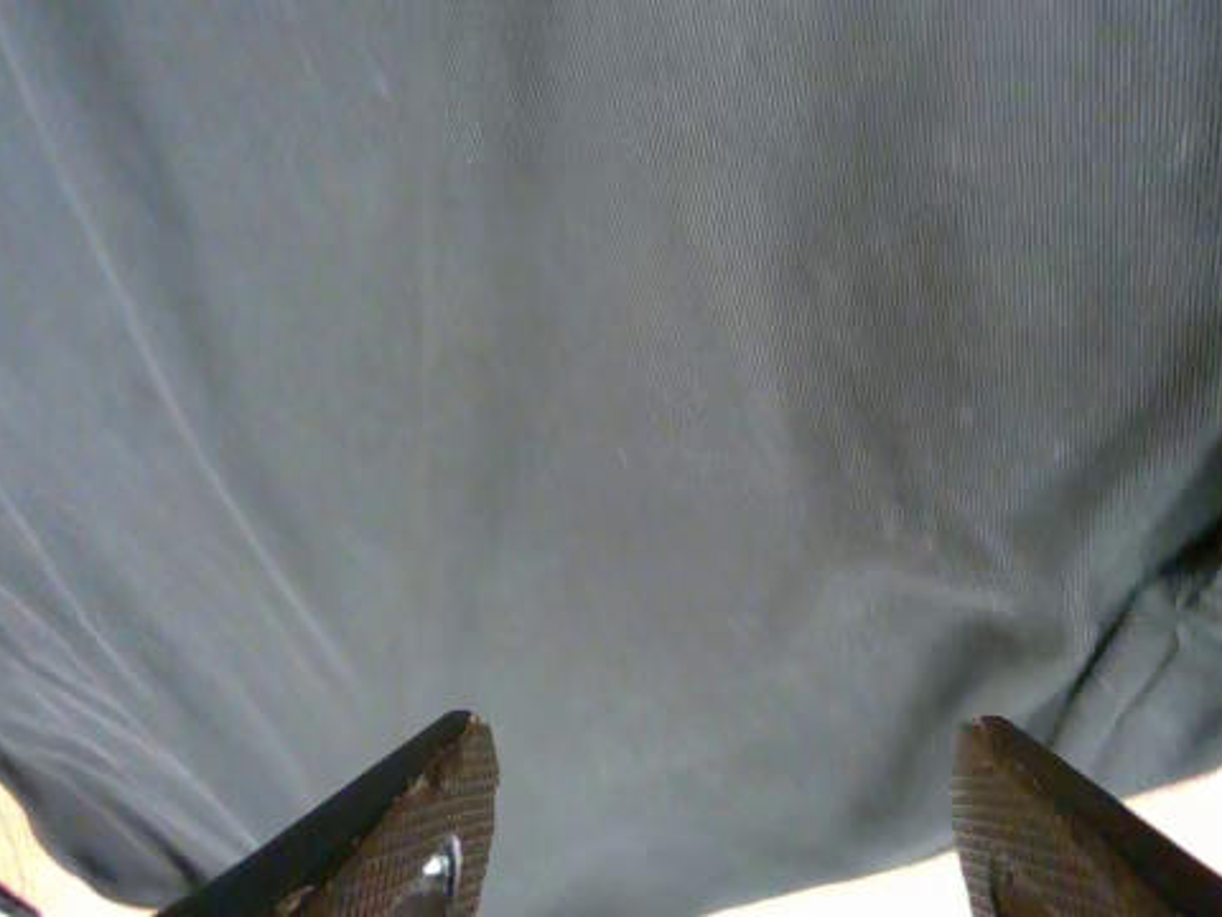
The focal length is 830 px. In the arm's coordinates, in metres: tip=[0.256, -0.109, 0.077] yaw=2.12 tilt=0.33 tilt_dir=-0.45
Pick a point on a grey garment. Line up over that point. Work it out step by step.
Grey garment: at (731, 385)
Spot straight below the gripper: (843, 393)
Error right in the image ≈ -0.023 m
Error up in the image ≈ -0.003 m
Image right, in the arm's axes = (cos(yaw), sin(yaw)) = (cos(2.12), sin(2.12)) = (-0.522, 0.853)
Image up, in the arm's axes = (-sin(yaw), cos(yaw)) = (-0.853, -0.522)
Move = error right × image right + error up × image up = -0.023 × (-0.522, 0.853) + (-0.003) × (-0.853, -0.522) = (0.015, -0.018) m
Target = tip + move = (0.256, -0.109) + (0.015, -0.018) = (0.271, -0.127) m
Length of the move = √(0.015² + (-0.018)²) = 0.023 m
Already lined up (within 0.02 m)? 0.023 ≥ 0.02, so no
